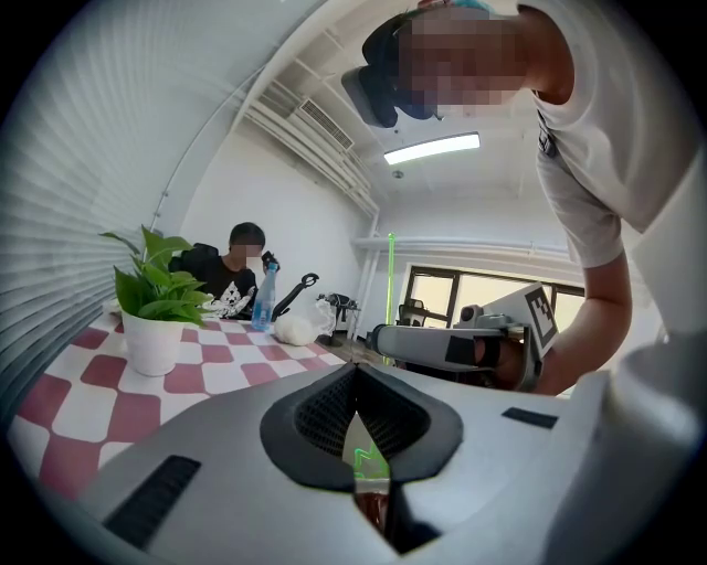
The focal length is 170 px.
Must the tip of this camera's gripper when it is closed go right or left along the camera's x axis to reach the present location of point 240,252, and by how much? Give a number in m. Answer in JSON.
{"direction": "left", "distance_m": 0.617}

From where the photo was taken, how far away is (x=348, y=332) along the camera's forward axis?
11.711 feet

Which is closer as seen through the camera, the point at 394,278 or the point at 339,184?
the point at 339,184

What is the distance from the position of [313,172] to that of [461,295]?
3.457m

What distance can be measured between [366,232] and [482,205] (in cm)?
251.5

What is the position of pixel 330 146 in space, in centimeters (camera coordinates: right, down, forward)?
(-36.5, -197.0, 202.3)

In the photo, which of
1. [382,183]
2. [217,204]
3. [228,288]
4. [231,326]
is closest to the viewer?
[231,326]

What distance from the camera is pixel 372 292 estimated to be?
3.529 metres

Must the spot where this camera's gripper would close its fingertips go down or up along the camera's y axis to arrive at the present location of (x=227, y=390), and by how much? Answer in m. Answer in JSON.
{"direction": "down", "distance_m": 0.116}

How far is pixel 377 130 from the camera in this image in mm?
2091

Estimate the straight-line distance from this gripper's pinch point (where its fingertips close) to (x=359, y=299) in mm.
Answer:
3409

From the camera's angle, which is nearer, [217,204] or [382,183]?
[217,204]

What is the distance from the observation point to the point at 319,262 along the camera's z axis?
2.985 metres

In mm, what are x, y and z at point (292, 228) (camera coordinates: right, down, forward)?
(-1015, -833, 2495)

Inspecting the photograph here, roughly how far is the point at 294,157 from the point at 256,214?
1.194 m

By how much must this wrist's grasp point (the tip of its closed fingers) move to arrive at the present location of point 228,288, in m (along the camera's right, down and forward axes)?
(-0.733, -0.011, 0.701)

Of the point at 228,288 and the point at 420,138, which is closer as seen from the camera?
the point at 228,288

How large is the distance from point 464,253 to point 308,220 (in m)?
2.772

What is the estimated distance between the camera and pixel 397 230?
10.907 ft

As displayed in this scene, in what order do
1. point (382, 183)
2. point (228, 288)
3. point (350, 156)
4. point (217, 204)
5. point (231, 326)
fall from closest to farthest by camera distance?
point (231, 326) < point (228, 288) < point (217, 204) < point (350, 156) < point (382, 183)

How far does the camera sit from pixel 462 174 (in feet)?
7.696

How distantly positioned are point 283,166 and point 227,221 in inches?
48.51

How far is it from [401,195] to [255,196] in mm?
2935

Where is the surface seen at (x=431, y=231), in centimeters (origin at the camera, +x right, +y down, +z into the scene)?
(141.8, -94.1, 290.8)

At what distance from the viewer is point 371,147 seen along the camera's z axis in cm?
240.8

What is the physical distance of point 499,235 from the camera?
2.204 m

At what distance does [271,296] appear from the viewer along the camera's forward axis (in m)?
0.516
